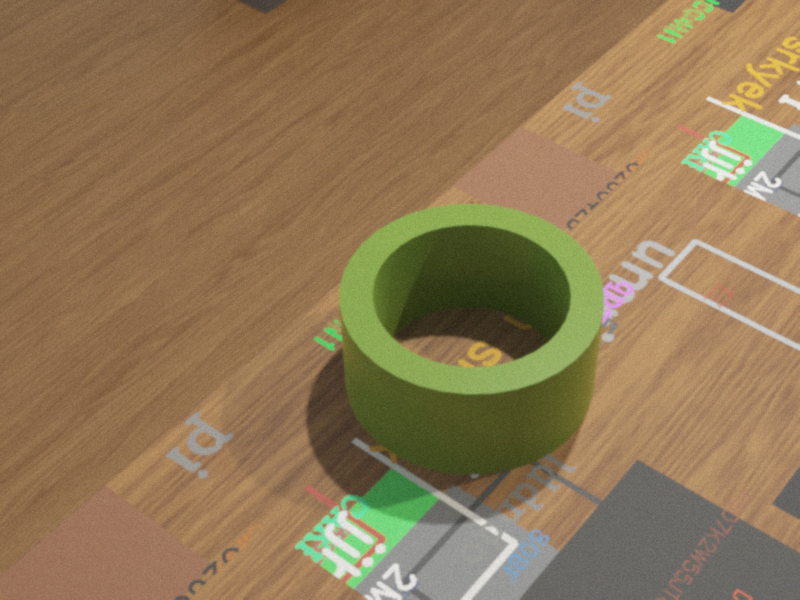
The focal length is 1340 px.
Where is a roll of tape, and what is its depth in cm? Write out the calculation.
Position in the image: (476, 275)
Opposite edges: (472, 204), (472, 474)
Size in the image = 474 - 204 = 270 px
Real size ~ 11.1 cm
Depth = focal length * real size / size in the image = 1340 * 11.1 / 270 = 55.1 cm
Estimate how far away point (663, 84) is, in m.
0.678
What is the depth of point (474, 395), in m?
0.478
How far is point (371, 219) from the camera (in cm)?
189.6
